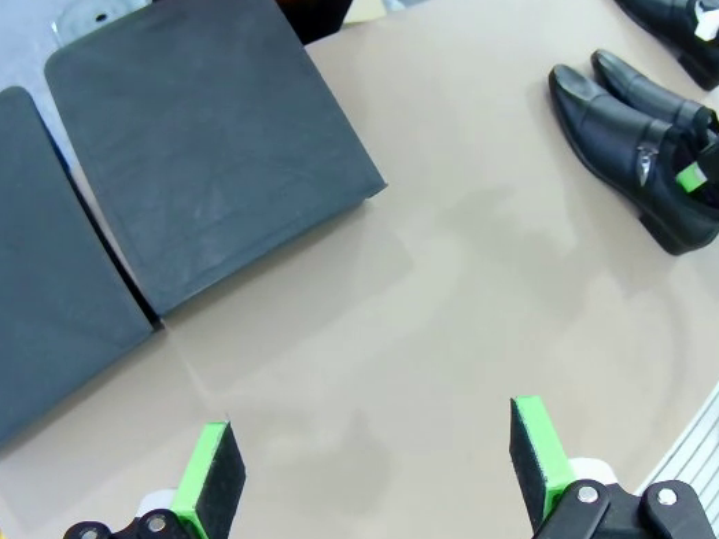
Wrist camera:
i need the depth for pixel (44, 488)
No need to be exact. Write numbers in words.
Thirty-five centimetres.
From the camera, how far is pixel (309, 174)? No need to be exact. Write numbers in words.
Forty centimetres.
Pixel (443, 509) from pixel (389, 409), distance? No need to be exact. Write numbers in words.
Ten centimetres.
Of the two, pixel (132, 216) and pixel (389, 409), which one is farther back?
Pixel (389, 409).
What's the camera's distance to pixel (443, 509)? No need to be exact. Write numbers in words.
Thirty-nine centimetres.
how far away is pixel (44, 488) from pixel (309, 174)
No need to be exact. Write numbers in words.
Thirty-six centimetres.
